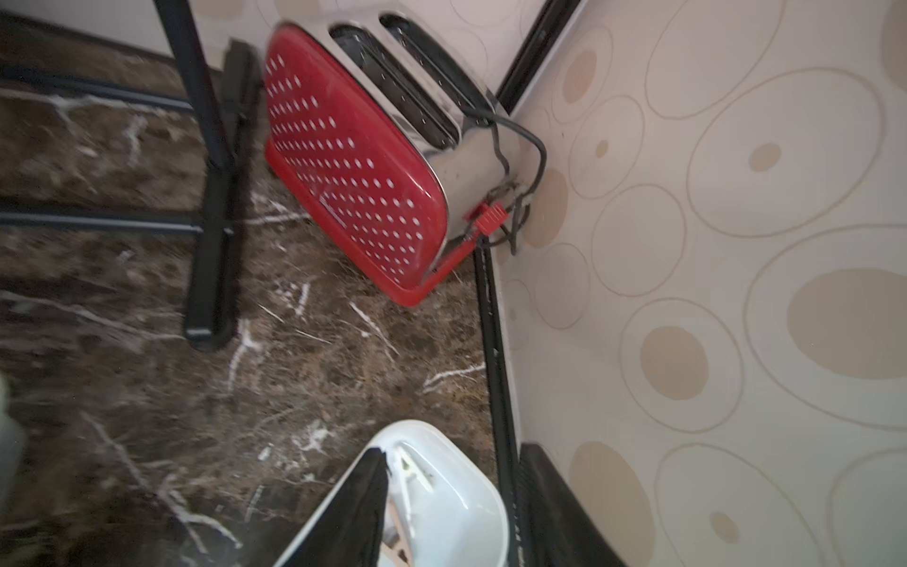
Is the pale clothespin near <412, 467> to your left, gripper-wise?
A) No
B) Yes

B

Does the ray from the fingers go within 4.6 cm of the red dotted toaster near <353, 167>?
A) No
B) Yes

A

how far left right up down to get on the white tray near <471, 510>
A) right 1.9 cm, up 27.1 cm
B) right 1.9 cm, down 27.1 cm

B

What's the approach-axis offset to the red dotted toaster near <353, 167> from the fingertips?
A) 24.7 cm
B) 17.2 cm

A

Tool tip moves 30 cm along its heading. Still short of the white tray near <471, 510> afterwards?
A) Yes
B) No

B

